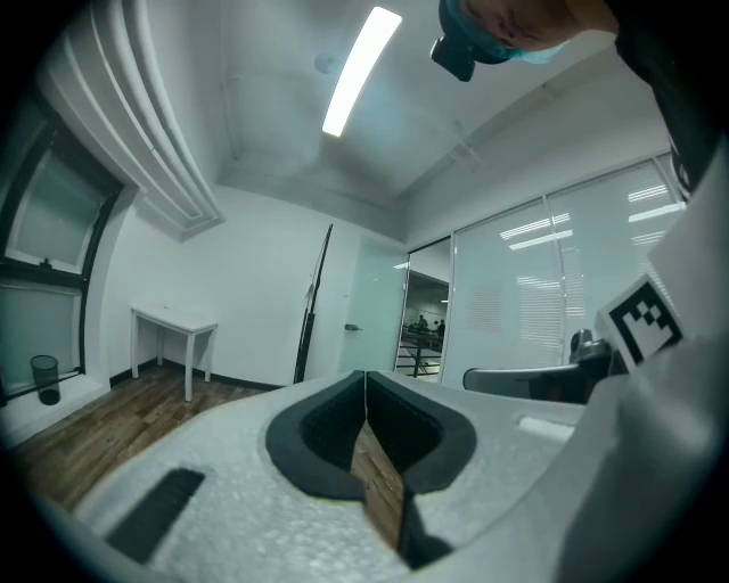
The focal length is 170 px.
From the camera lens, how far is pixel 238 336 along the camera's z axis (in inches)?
71.88

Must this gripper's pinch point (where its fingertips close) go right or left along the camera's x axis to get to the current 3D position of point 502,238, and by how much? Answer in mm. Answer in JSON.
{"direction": "right", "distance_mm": 1395}

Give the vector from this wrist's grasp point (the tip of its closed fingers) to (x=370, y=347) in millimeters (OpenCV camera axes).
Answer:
(74, 797, 2325)

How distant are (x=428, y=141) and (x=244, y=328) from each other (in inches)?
137.83

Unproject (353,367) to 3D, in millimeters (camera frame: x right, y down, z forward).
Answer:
(-163, 1104, 2318)

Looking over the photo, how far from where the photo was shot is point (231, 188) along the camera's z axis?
74.30 inches

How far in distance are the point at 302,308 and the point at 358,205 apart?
1899 mm

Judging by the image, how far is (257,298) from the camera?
6.452ft

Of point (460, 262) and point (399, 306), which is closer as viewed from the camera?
point (460, 262)

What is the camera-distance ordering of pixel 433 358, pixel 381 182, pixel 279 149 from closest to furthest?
1. pixel 279 149
2. pixel 381 182
3. pixel 433 358

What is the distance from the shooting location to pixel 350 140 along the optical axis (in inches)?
79.95

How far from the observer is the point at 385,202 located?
2.96 meters

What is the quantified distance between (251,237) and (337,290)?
1.38 m

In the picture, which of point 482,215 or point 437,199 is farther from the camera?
point 437,199

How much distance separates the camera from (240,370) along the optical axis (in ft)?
5.85

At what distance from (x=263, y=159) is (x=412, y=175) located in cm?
248.5

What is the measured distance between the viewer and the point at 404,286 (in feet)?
9.05

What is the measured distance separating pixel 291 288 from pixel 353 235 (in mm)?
1200

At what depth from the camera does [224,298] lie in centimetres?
180.2

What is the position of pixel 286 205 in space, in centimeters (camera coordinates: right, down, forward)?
(-112.5, -120.9, 219.3)

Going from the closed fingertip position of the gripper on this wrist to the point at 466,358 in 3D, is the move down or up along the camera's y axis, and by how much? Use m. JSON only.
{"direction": "down", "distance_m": 0.646}

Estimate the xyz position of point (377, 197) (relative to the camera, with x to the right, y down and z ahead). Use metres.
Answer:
(0.226, -1.683, 2.905)

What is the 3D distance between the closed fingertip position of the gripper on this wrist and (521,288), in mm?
1771

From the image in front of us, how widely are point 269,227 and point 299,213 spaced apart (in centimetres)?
46.1

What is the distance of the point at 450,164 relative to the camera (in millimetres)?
2233

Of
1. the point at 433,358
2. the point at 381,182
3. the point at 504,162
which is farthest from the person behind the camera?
the point at 433,358

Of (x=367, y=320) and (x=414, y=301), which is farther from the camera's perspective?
(x=414, y=301)
